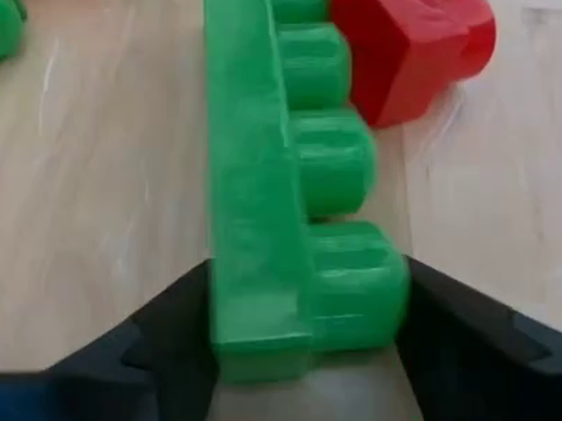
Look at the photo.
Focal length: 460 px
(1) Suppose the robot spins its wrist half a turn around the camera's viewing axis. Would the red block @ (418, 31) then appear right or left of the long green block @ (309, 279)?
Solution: Left
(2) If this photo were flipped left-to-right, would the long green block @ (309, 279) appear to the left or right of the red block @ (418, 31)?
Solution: Right
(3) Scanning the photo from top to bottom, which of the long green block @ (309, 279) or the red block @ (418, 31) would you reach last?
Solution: The long green block
